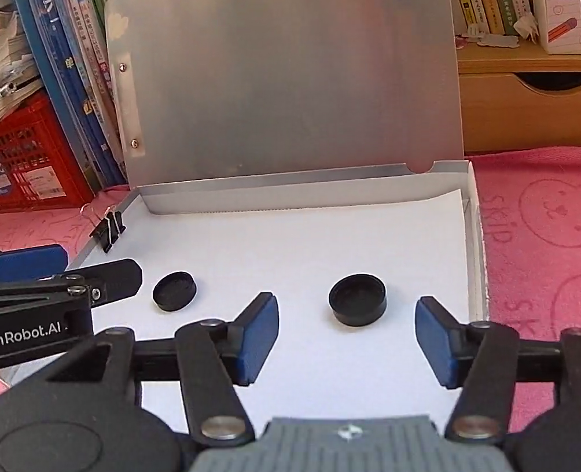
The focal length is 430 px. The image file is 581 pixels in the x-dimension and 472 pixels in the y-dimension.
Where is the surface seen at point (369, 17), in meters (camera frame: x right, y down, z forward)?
(0.054, -0.159, 0.282)

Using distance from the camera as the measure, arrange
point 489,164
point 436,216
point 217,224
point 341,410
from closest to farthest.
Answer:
point 341,410 < point 436,216 < point 489,164 < point 217,224

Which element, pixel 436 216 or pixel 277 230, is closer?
pixel 436 216

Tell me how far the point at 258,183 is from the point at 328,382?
7.00 inches

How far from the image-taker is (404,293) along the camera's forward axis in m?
0.251

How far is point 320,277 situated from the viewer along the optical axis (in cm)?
28.3

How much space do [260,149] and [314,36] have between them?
106 millimetres

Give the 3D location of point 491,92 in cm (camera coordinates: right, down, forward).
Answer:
(15.7, -11.2, 30.0)

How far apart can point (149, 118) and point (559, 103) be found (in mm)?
362

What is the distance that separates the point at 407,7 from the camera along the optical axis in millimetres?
266

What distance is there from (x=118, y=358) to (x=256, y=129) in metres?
0.296

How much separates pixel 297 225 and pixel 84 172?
0.289 metres

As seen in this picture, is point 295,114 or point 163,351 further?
point 295,114

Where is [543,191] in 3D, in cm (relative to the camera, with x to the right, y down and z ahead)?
(19.2, -3.2, 28.8)

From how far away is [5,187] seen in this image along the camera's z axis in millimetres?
515

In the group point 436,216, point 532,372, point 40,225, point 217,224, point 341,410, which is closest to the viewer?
point 532,372

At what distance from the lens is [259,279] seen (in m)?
0.298

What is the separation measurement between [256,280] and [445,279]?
127 mm

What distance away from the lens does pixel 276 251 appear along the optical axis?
0.315 m

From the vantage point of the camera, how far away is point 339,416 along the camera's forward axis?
0.206 meters

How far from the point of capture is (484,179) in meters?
0.318

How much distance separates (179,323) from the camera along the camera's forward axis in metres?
0.287

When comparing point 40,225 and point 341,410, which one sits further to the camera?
point 40,225
